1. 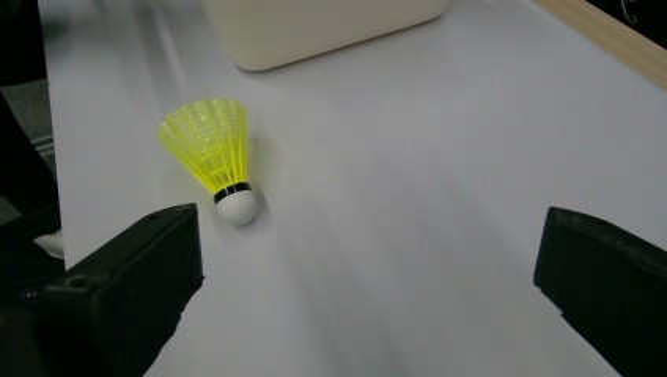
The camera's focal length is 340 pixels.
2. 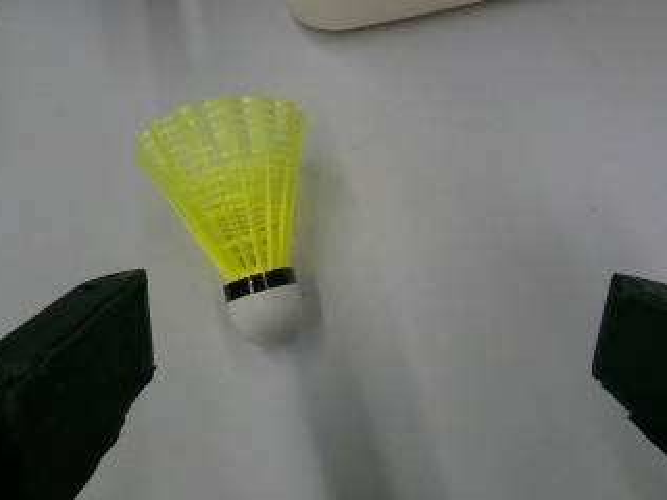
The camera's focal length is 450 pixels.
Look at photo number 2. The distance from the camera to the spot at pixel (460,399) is 16.1cm.
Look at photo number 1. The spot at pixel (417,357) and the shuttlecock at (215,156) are 17.5cm apart.
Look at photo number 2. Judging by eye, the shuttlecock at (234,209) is 15.1cm from the camera.
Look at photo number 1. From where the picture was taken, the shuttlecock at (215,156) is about 22.5cm away.
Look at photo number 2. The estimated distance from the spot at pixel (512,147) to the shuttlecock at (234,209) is 12.8cm.
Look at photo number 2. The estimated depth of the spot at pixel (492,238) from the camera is 18.5cm.
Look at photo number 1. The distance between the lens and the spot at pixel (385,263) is 22.4cm.
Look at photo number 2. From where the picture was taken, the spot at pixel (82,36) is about 24.2cm away.
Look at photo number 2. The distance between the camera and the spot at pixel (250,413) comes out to 16.2cm.
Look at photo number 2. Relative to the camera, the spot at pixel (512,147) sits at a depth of 20.3cm.
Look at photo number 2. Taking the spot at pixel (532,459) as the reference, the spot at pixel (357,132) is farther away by 5.8cm.
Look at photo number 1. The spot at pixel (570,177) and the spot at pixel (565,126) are 5.5cm apart.
